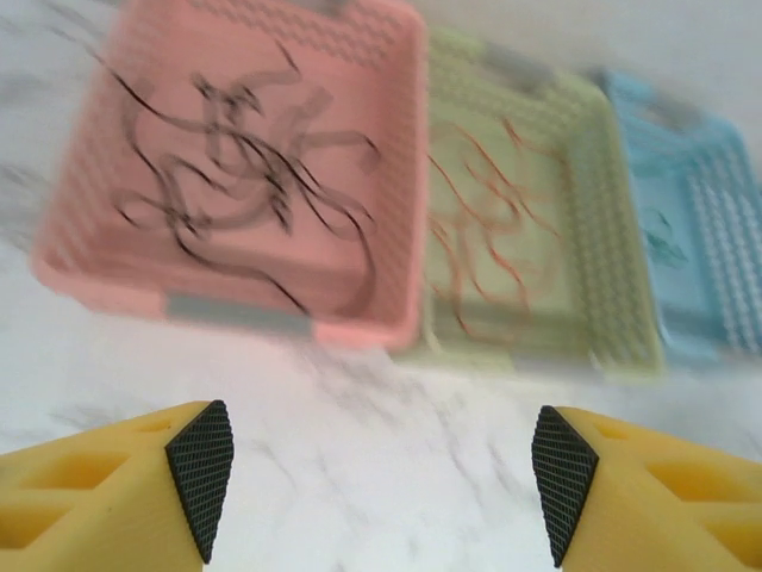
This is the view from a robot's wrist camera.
(1) How should I move — left/right, up/down — so the gripper aims at the pink basket at (358, 56) (millimetres)? A rough figure will do. Don't use digits.
Solution: twenty-seven millimetres left, forty-nine millimetres up
(2) Lateral offset, tool tip to the green basket at (593, 312) (millimetres)? A rough figure will do. Don't use digits.
Solution: one hundred ninety-two millimetres right
(3) Project the fingertip-to-green basket at (593, 312) vector onto the approach axis: how long is it (millimetres)? A rough figure will do. Don't use digits.
Solution: two hundred ninety-six millimetres
